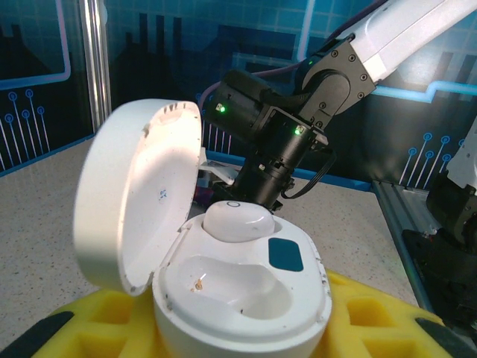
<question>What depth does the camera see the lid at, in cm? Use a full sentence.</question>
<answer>The camera is separated from the lid by 7.0 cm.</answer>
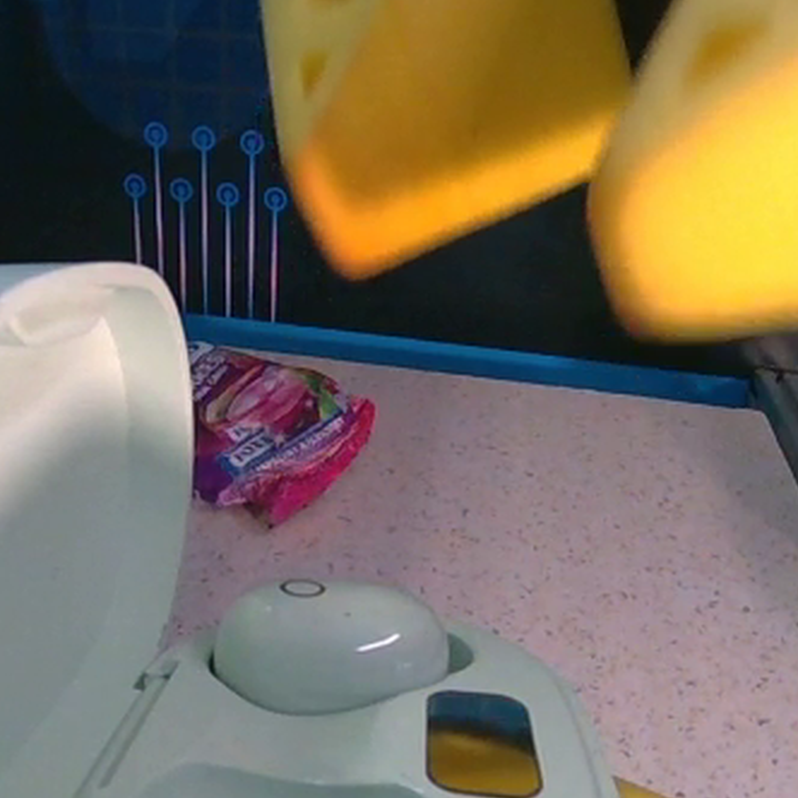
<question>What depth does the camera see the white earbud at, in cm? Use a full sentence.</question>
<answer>The camera is separated from the white earbud by 7.9 cm.</answer>
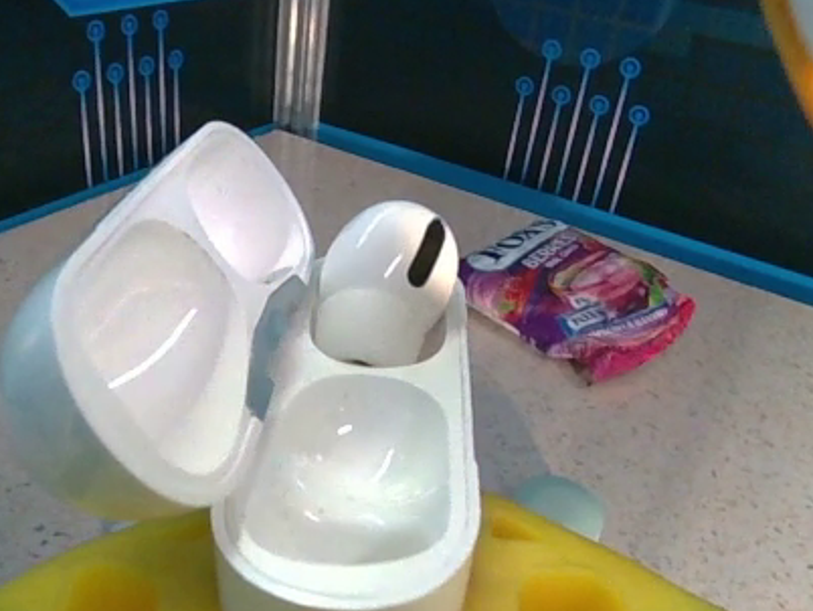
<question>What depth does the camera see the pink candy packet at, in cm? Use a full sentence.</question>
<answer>The camera is separated from the pink candy packet by 50.4 cm.</answer>
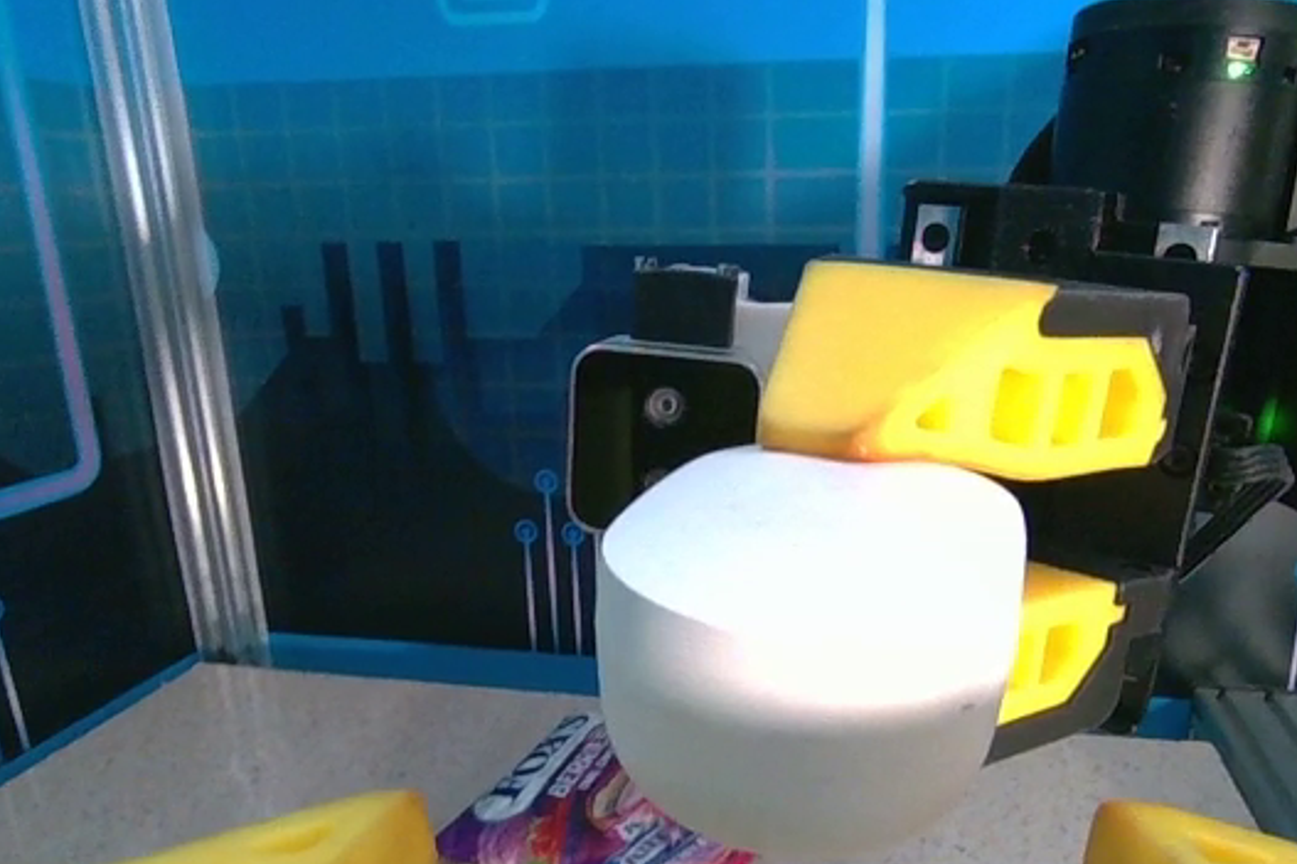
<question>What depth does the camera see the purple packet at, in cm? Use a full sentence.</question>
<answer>The camera is separated from the purple packet by 45.3 cm.</answer>
